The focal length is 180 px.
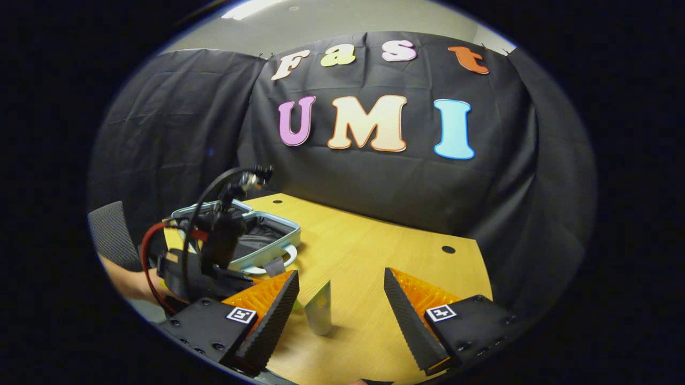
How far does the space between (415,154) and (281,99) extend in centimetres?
86.0

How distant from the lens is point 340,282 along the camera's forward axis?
370 mm

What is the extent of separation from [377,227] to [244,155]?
3.172 feet

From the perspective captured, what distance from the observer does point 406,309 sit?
82 millimetres

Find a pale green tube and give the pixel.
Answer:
(319, 315)

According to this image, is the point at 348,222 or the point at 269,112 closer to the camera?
the point at 348,222

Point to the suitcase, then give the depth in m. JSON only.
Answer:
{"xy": [273, 235], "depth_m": 0.528}

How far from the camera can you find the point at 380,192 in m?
0.73

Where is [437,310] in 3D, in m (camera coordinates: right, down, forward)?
(0.055, 0.075, 0.067)

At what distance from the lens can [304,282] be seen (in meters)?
0.36

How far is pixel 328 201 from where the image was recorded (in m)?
0.86

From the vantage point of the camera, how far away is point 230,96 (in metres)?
0.76

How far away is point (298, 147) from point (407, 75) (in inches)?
27.62

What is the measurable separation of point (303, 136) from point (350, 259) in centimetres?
70.1

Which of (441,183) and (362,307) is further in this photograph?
(441,183)

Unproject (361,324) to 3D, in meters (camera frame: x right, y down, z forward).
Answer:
(0.036, 0.285, 0.246)

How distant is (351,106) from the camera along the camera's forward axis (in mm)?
694

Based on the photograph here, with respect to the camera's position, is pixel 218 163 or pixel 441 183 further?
pixel 218 163

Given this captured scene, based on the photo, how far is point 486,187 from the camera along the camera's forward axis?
0.53 m
